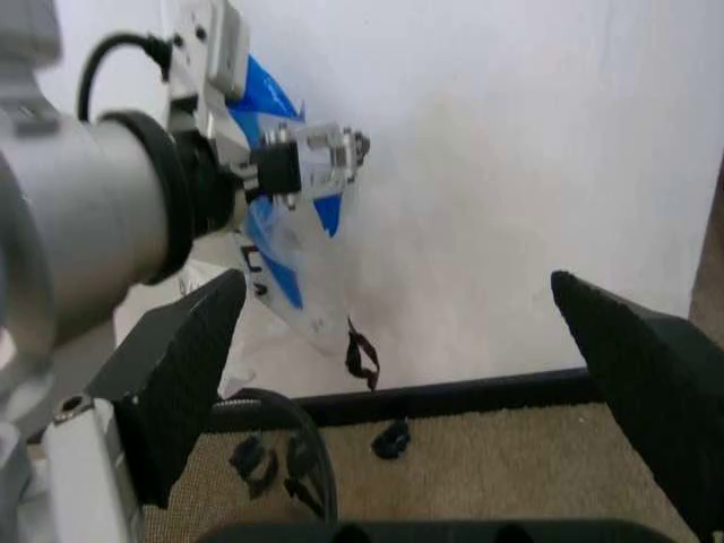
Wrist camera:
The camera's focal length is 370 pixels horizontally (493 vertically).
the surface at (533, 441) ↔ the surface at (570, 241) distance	224 millimeters.
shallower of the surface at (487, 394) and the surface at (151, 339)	The surface at (151, 339).
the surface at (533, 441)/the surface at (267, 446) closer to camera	The surface at (533, 441).
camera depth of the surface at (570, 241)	443 millimeters.
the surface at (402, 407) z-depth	590 millimeters.
